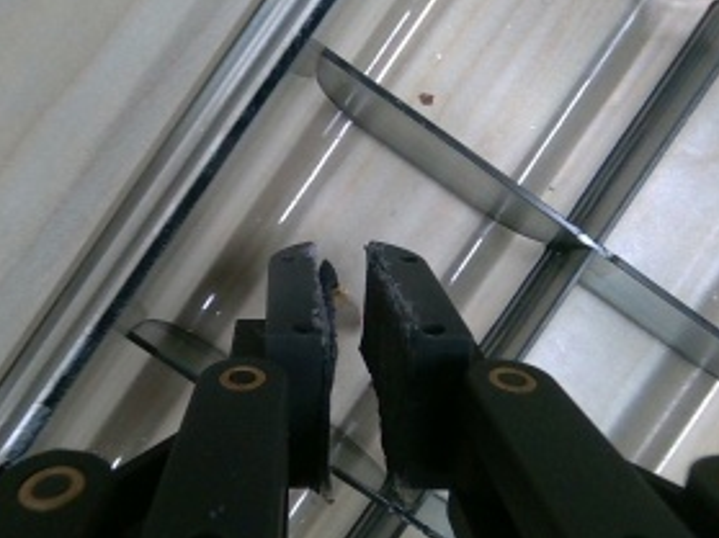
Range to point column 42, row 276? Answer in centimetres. 11.3cm
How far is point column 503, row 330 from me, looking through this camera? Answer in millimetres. 128mm
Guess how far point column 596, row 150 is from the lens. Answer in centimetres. 13.2cm
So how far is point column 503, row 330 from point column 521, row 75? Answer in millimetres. 57mm
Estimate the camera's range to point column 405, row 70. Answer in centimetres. 12.3cm
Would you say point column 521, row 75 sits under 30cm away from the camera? yep
